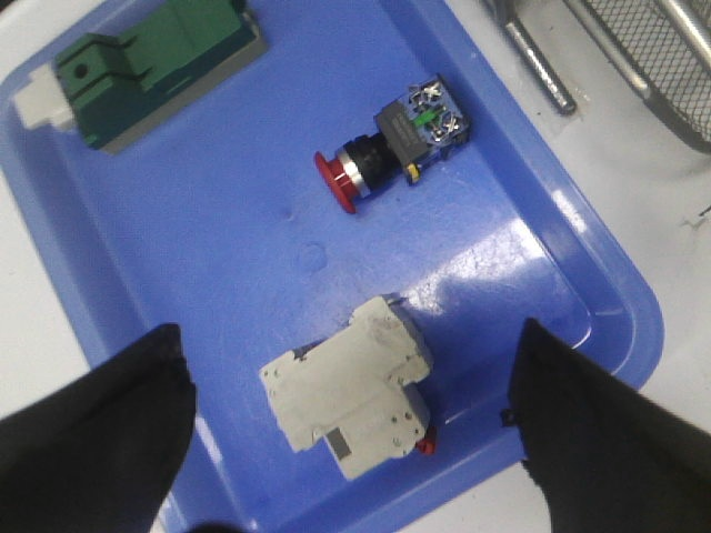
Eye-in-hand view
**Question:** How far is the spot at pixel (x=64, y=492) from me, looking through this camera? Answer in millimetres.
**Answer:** About 70 mm.

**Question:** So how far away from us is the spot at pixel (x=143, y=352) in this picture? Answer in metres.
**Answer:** It's about 0.091 m away.

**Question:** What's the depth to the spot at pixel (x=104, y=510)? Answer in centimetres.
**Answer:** Roughly 8.0 cm from the viewpoint.

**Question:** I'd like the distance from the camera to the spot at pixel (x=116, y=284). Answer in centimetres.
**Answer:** Roughly 32.3 cm.

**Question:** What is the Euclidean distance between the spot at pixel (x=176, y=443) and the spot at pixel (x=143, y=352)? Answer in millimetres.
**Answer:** Somewhere around 21 mm.

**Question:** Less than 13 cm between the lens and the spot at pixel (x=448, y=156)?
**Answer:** No

